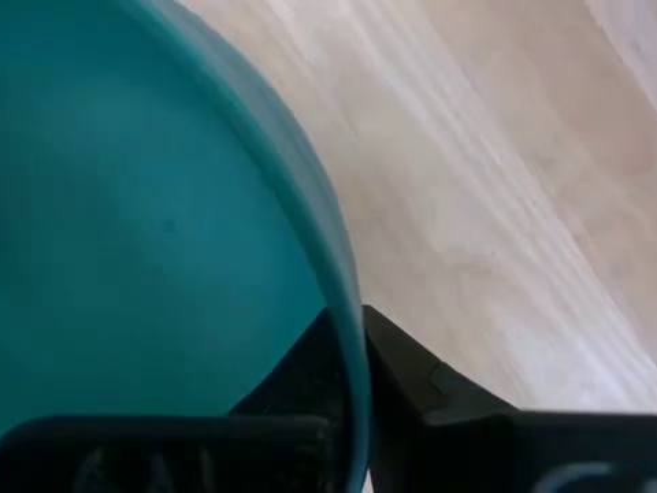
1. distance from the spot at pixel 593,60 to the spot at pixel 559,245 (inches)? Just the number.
2.7
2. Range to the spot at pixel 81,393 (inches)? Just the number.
5.2
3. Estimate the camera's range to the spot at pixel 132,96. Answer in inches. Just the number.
3.9
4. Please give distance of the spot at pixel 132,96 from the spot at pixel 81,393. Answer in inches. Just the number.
3.6
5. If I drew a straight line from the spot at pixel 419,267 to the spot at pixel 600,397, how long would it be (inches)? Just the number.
3.5
